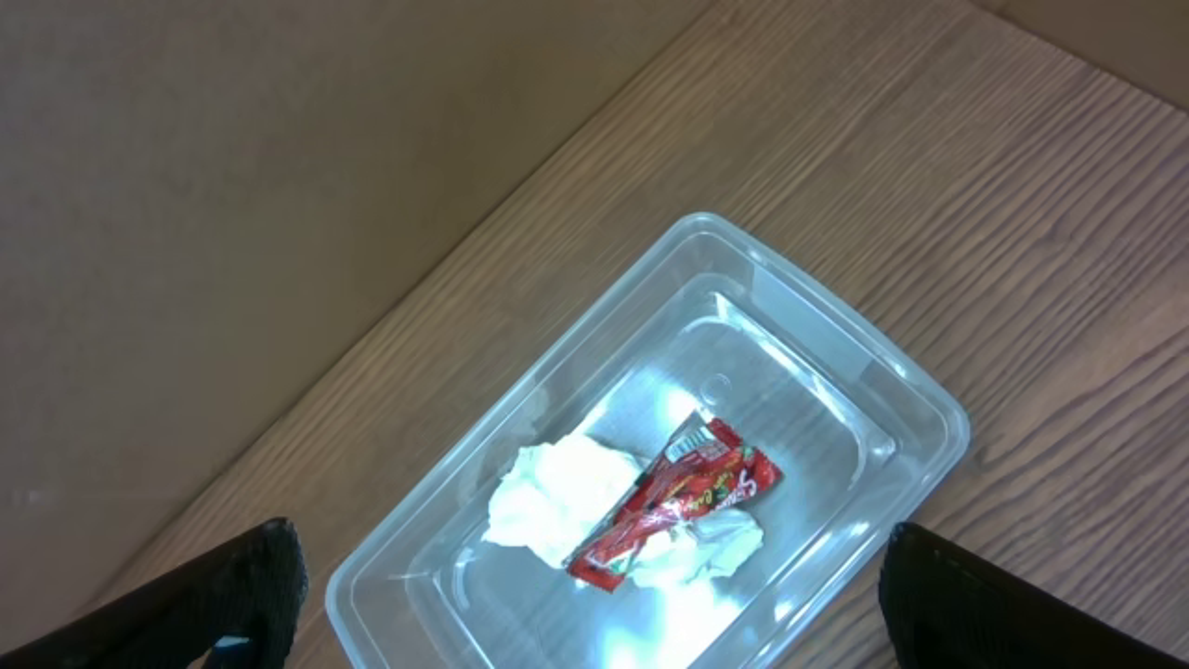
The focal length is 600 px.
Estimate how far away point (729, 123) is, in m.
0.479
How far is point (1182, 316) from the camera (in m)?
0.357
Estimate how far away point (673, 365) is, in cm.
43.0
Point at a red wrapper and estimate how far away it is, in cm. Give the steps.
Position in the image: (708, 472)
Edge pixels: (598, 584), (740, 442)
Apparent span = sqrt((740 - 598)^2 + (584 - 442)^2) = 201 px
True span: about 12.1 cm
Distance = focal length * true span / apparent span = 600 * 12.1 / 201 = 36.1 cm
